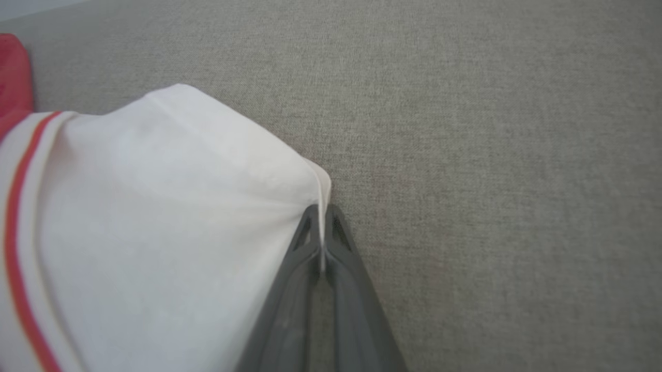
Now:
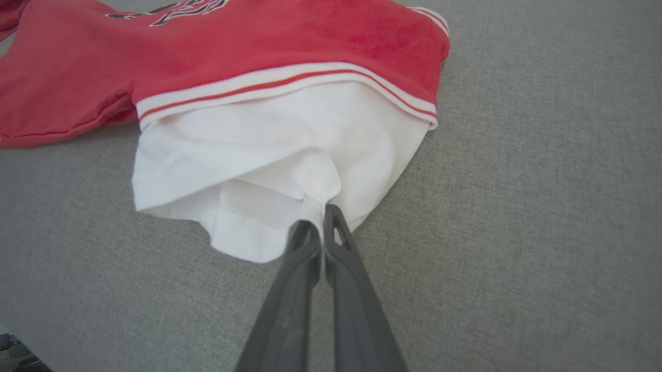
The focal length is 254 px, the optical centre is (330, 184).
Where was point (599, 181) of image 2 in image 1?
[573, 295]
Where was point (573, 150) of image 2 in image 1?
[526, 242]
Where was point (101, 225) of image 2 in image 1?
out of view
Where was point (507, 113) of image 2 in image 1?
[417, 193]
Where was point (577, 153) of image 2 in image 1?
[533, 247]
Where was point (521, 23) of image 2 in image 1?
[428, 23]
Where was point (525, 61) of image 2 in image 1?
[438, 89]
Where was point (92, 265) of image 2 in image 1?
out of view
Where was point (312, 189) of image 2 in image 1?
moved
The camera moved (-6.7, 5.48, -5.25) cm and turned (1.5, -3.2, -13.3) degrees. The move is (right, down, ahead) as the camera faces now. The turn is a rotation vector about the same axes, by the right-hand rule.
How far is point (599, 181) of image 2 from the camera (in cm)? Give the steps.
Same point in image 1: (573, 295)
Lens distortion: too large to triangulate
Depth ≈ 12.3 cm
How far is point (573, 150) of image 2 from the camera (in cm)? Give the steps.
Same point in image 1: (526, 242)
Lens distortion: too large to triangulate
Depth ≈ 13.1 cm
